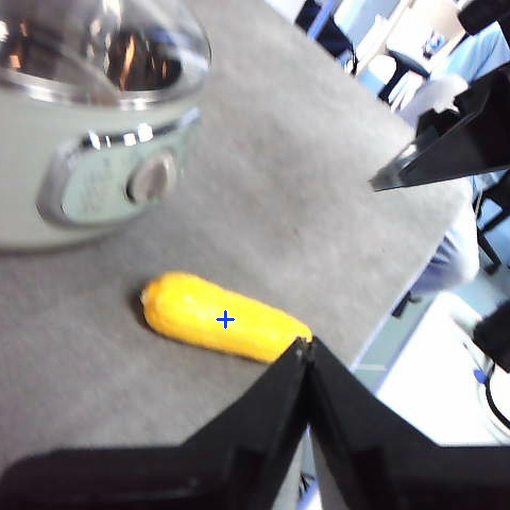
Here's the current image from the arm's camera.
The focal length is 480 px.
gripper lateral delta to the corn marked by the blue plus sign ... Left 56 millimeters
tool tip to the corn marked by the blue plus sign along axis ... 187 millimeters
